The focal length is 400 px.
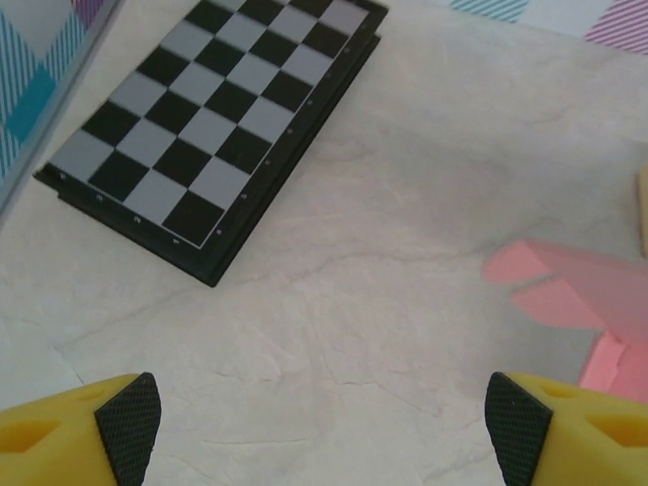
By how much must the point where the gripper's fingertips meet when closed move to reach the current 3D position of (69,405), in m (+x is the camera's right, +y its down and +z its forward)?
(-0.047, -0.005, -0.020)

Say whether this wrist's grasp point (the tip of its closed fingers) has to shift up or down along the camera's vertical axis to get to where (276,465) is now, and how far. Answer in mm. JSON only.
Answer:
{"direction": "down", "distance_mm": 144}

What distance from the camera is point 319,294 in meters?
0.369

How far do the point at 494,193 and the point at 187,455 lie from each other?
1.250ft

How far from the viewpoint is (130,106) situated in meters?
0.372

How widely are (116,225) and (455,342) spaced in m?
0.318

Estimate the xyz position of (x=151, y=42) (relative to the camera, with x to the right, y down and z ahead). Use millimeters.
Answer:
(-190, -230, 448)

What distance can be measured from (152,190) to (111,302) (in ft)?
0.347

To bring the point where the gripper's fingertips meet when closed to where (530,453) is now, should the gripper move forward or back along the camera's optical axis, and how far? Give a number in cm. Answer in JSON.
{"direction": "back", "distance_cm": 1.8}

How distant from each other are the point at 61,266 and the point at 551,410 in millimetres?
399

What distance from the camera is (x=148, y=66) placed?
0.389 m

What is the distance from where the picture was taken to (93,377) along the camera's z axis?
0.331 metres

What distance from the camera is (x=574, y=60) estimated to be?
0.491m

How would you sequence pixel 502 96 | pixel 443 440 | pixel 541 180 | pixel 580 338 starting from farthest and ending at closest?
pixel 502 96 > pixel 541 180 > pixel 580 338 > pixel 443 440

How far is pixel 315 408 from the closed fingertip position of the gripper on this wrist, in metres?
0.265

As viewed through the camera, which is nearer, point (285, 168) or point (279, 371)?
point (279, 371)

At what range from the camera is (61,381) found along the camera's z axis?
32.7 centimetres

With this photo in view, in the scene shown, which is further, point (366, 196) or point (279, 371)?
point (366, 196)

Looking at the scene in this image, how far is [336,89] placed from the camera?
0.413 m

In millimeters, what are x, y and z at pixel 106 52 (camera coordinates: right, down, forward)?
(-236, -214, 439)

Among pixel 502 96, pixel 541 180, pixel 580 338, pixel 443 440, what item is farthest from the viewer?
pixel 502 96

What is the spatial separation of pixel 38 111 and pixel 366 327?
435 mm

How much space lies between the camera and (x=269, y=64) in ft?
1.318

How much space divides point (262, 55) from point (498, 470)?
1.453 feet

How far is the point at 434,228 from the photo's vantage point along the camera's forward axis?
40.0 cm

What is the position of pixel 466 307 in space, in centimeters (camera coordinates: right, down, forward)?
(14.0, 6.0, 37.6)

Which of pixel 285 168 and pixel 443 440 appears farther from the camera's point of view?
pixel 285 168
